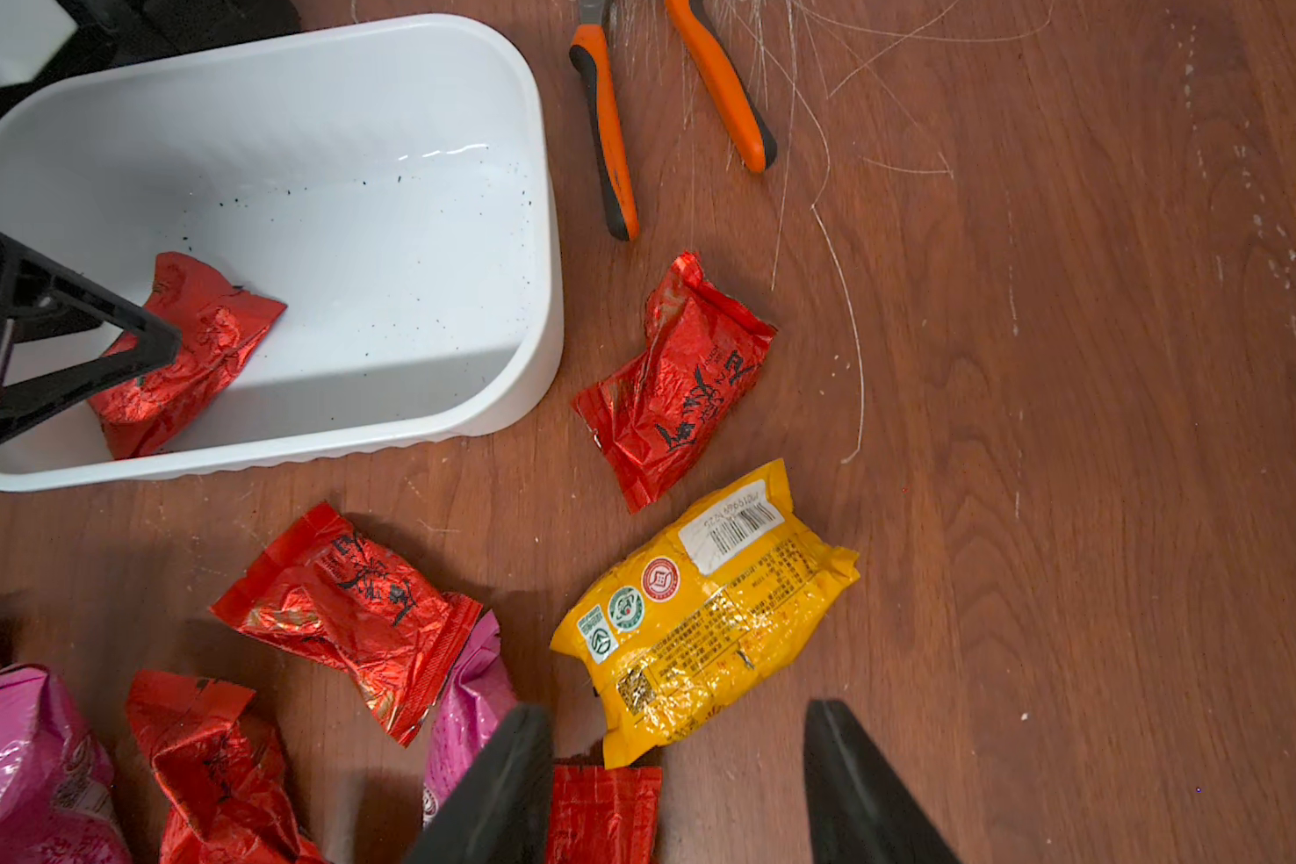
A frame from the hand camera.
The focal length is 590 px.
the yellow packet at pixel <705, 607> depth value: 22.2 centimeters
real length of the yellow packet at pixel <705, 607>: 10.0 centimeters
